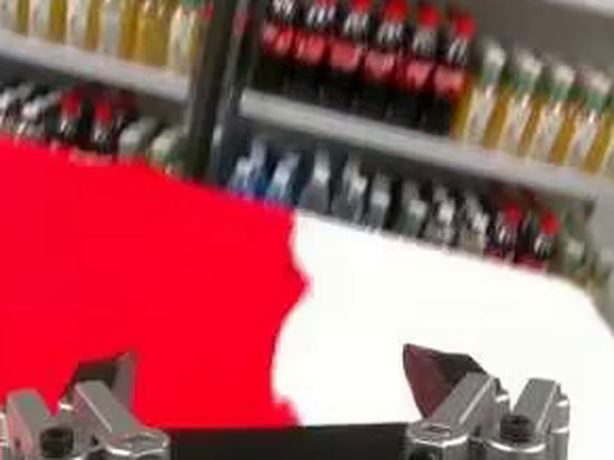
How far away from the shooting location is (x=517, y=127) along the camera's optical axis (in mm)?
1279

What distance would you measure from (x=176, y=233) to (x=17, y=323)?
0.446ft

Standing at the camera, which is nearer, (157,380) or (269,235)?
(157,380)

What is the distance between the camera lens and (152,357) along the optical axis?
0.361 metres

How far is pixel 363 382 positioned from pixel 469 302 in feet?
0.396

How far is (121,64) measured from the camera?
4.312 feet

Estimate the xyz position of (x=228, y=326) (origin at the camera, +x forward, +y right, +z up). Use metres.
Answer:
(0.395, -0.045, -0.055)

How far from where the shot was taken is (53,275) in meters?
0.412

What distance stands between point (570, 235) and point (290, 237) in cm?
91.7

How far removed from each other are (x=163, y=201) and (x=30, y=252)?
0.112m

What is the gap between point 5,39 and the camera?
131.0 centimetres

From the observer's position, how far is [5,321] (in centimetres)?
36.7

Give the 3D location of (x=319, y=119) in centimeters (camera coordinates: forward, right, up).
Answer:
(124.6, 2.1, 19.4)

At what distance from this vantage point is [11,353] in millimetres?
345

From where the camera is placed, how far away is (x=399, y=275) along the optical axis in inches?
18.58

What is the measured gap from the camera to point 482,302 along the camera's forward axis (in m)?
0.458

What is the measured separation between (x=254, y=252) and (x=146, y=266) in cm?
7.4

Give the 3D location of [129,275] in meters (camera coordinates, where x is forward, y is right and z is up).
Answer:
(0.426, -0.109, -0.028)

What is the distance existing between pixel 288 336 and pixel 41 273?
0.501ft
